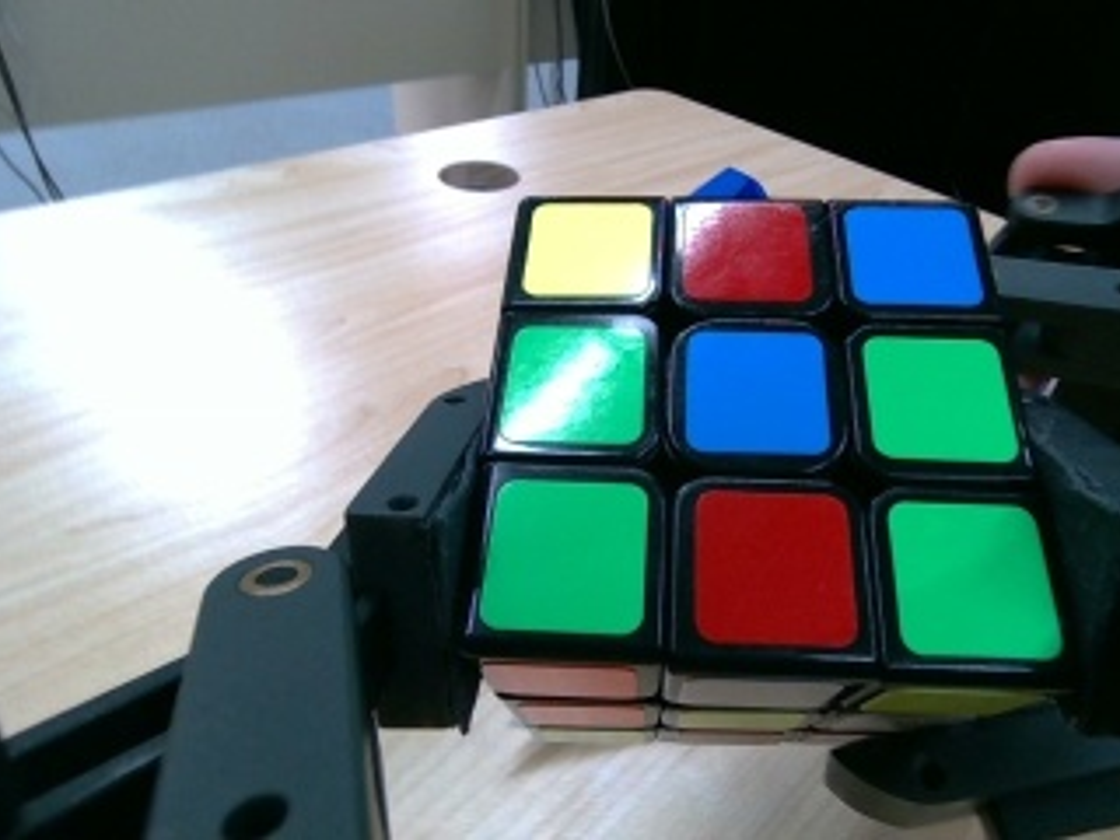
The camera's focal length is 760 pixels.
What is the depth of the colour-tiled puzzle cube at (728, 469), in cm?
8.6
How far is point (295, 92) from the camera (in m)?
1.519
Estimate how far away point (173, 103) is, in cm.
135.9
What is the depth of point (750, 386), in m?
0.090
